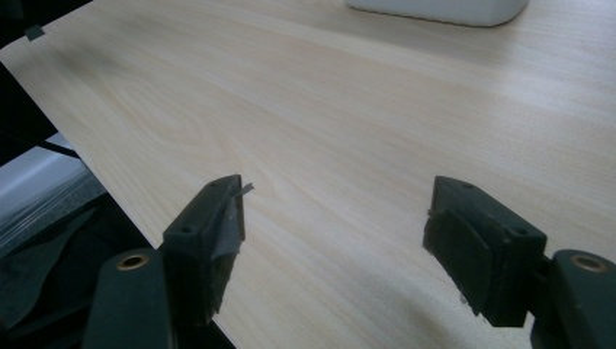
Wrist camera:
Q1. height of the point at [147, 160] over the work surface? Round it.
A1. Its height is 0 centimeters.

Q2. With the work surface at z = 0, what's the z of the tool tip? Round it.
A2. The drop is 5 centimeters.

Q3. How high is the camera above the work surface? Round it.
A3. The camera is at 14 centimeters.

